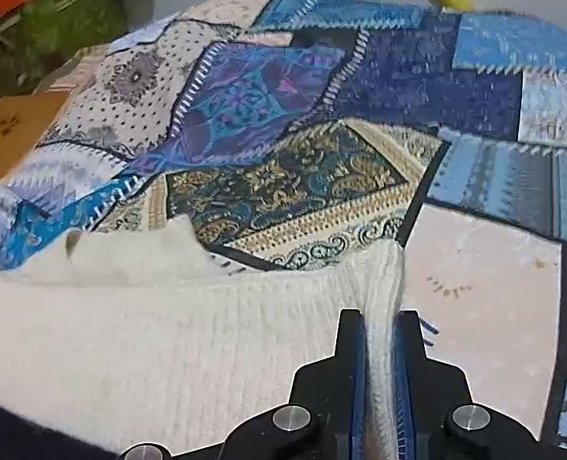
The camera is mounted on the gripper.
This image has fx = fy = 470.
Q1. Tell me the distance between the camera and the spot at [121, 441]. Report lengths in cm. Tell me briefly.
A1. Close to 14.7 cm.

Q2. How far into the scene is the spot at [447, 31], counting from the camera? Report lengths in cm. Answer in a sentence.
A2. The spot at [447, 31] sits about 53.0 cm away.

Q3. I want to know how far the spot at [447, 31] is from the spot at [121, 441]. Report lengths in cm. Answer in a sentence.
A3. It's about 56.3 cm.

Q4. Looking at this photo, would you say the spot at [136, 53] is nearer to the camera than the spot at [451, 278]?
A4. No

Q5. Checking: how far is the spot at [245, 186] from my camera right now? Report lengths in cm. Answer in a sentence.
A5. That's 35.1 cm.

